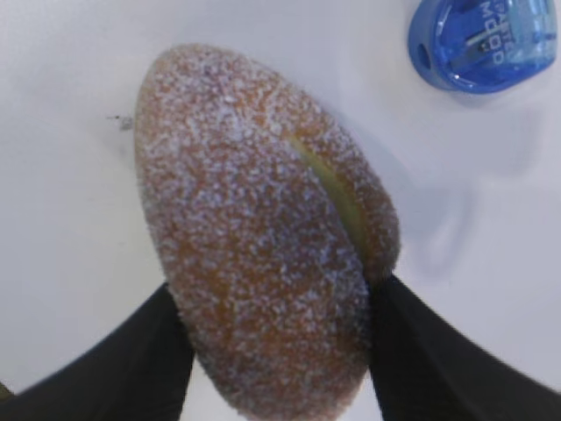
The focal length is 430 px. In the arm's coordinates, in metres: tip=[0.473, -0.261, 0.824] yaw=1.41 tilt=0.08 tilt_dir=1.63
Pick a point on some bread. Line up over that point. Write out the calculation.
Bread: at (263, 237)
Going straight down, the gripper lands at: (277, 283)
Offset right in the image: about -0.005 m
Offset up in the image: about 0.029 m
Image right, in the arm's axes = (cos(yaw), sin(yaw)) = (cos(1.41), sin(1.41)) = (0.160, 0.987)
Image up, in the arm's axes = (-sin(yaw), cos(yaw)) = (-0.987, 0.160)
Move = offset right * image right + offset up * image up = -0.005 * (0.160, 0.987) + 0.029 * (-0.987, 0.160) = (-0.029, 0.000) m
New position = tip + move = (0.473, -0.261) + (-0.029, 0.000) = (0.444, -0.261) m
Length of the move = sqrt((-0.029)^2 + 0.000^2) = 0.029 m
Lined up before the move (within 0.02 m)? 0.029 >= 0.02, so no
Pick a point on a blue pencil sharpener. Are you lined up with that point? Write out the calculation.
Blue pencil sharpener: at (482, 43)
Going straight down, the gripper lands at: (277, 283)
Offset right in the image: about 0.064 m
Offset up in the image: about 0.062 m
Image right, in the arm's axes = (cos(yaw), sin(yaw)) = (cos(1.41), sin(1.41)) = (0.160, 0.987)
Image up, in the arm's axes = (-sin(yaw), cos(yaw)) = (-0.987, 0.160)
Move = offset right * image right + offset up * image up = 0.064 * (0.160, 0.987) + 0.062 * (-0.987, 0.160) = (-0.051, 0.073) m
New position = tip + move = (0.473, -0.261) + (-0.051, 0.073) = (0.422, -0.188) m
Length of the move = sqrt((-0.051)^2 + 0.073^2) = 0.089 m
Lined up (within 0.02 m)? 0.089 >= 0.02, so no
